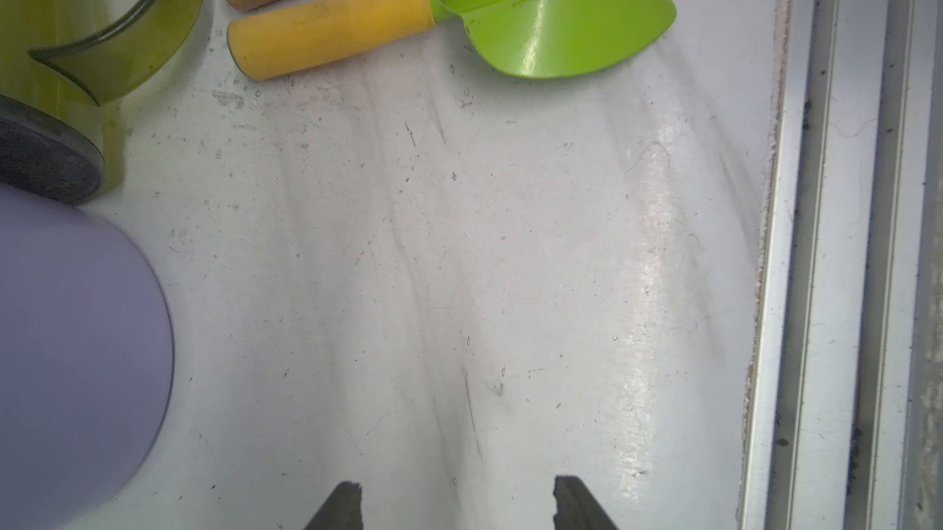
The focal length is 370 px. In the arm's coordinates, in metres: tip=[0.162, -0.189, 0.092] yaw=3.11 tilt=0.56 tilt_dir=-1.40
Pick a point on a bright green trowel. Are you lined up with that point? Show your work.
Bright green trowel: at (560, 13)
Where the gripper would land: (463, 414)
Gap right in the image: about 0.043 m
Gap up in the image: about 0.160 m
Image right, in the arm's axes = (cos(yaw), sin(yaw)) = (cos(3.11), sin(3.11)) = (-1.000, 0.032)
Image up, in the arm's axes = (-sin(yaw), cos(yaw)) = (-0.032, -1.000)
Move = gap right * image right + gap up * image up = 0.043 * (-1.000, 0.032) + 0.160 * (-0.032, -1.000) = (-0.048, -0.159) m
New position = tip + move = (0.162, -0.189) + (-0.048, -0.159) = (0.114, -0.348) m
Distance to move = sqrt((-0.048)^2 + (-0.159)^2) = 0.166 m
Lined up (within 0.02 m)? 0.166 >= 0.02, so no
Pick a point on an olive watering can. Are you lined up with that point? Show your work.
Olive watering can: at (13, 68)
Where the gripper would land: (463, 414)
Gap right in the image: about -0.160 m
Gap up in the image: about 0.127 m
Image right, in the arm's axes = (cos(yaw), sin(yaw)) = (cos(3.11), sin(3.11)) = (-1.000, 0.032)
Image up, in the arm's axes = (-sin(yaw), cos(yaw)) = (-0.032, -1.000)
Move = gap right * image right + gap up * image up = -0.160 * (-1.000, 0.032) + 0.127 * (-0.032, -1.000) = (0.156, -0.132) m
New position = tip + move = (0.162, -0.189) + (0.156, -0.132) = (0.318, -0.321) m
Distance to move = sqrt(0.156^2 + (-0.132)^2) = 0.204 m
Lined up (within 0.02 m)? 0.204 >= 0.02, so no
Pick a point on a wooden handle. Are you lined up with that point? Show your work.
Wooden handle: at (284, 41)
Where the gripper would land: (463, 414)
Gap right in the image: about -0.077 m
Gap up in the image: about 0.158 m
Image right, in the arm's axes = (cos(yaw), sin(yaw)) = (cos(3.11), sin(3.11)) = (-1.000, 0.032)
Image up, in the arm's axes = (-sin(yaw), cos(yaw)) = (-0.032, -1.000)
Move = gap right * image right + gap up * image up = -0.077 * (-1.000, 0.032) + 0.158 * (-0.032, -1.000) = (0.072, -0.160) m
New position = tip + move = (0.162, -0.189) + (0.072, -0.160) = (0.234, -0.349) m
Distance to move = sqrt(0.072^2 + (-0.160)^2) = 0.175 m
Lined up (within 0.02 m)? 0.175 >= 0.02, so no
